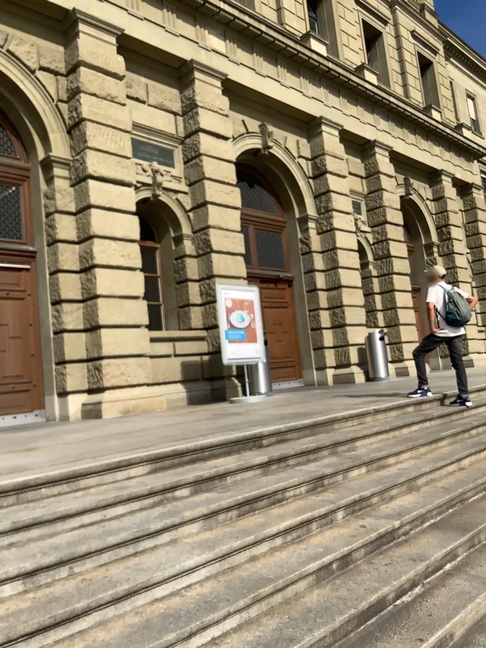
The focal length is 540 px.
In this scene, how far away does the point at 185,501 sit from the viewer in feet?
10.8

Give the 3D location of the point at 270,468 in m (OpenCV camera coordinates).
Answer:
(0.22, 1.15, 4.13)

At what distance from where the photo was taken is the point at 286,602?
2760 mm

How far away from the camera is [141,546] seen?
2.87 metres

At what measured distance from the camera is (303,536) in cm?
335

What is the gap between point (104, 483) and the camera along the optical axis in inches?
135

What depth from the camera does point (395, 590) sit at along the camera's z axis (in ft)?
9.71

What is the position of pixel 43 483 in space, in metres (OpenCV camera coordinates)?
(-1.21, 1.01, 3.30)

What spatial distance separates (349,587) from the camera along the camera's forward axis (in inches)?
116

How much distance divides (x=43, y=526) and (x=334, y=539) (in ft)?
5.63

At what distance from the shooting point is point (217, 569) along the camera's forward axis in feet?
9.34

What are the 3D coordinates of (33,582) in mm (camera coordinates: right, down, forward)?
(-946, 1201, 2467)

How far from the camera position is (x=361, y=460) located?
453cm

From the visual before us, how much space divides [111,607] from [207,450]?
5.97 ft
